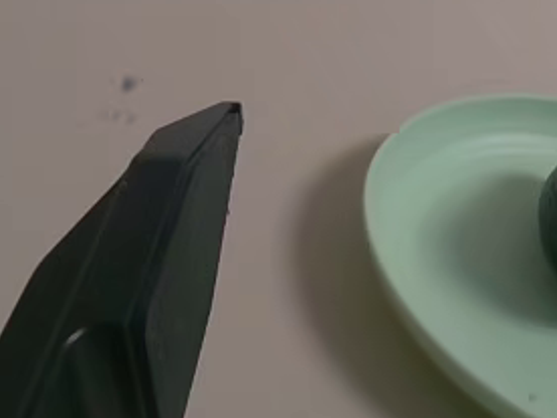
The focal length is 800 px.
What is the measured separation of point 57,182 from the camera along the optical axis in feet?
0.892

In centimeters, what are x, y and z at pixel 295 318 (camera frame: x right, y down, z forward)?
(0.6, 3.1, 23.6)

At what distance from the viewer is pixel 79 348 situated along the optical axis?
8.3 cm

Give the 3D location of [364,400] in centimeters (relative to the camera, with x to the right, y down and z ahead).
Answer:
(2.3, 5.0, 21.6)

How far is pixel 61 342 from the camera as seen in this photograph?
81mm

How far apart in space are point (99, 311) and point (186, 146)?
0.030m

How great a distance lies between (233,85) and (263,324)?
0.402 feet

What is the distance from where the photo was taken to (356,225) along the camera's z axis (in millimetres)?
270

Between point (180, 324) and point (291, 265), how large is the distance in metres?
0.155

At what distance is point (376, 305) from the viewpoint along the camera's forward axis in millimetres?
243

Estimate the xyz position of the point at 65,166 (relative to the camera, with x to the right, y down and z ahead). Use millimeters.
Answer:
(-70, -15, 278)

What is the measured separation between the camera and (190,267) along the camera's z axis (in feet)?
0.335

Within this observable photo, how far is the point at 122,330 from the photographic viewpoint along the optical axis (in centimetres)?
8.3

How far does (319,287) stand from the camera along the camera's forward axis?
24.6cm

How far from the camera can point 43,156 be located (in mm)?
281
